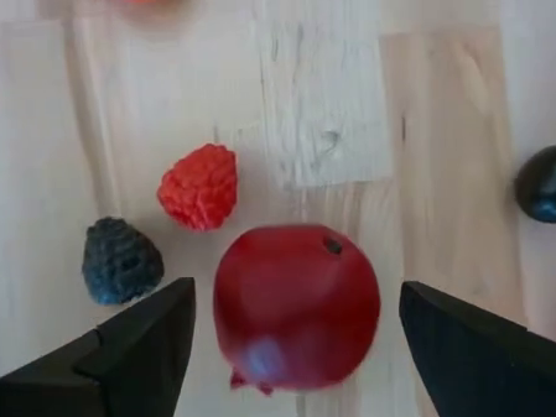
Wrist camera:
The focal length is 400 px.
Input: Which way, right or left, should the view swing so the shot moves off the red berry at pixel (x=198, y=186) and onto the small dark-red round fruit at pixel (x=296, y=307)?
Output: Right
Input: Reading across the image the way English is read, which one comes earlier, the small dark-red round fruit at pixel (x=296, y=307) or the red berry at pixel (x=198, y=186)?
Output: The red berry
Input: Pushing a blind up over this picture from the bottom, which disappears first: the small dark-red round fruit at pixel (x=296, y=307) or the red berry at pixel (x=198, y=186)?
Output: The small dark-red round fruit
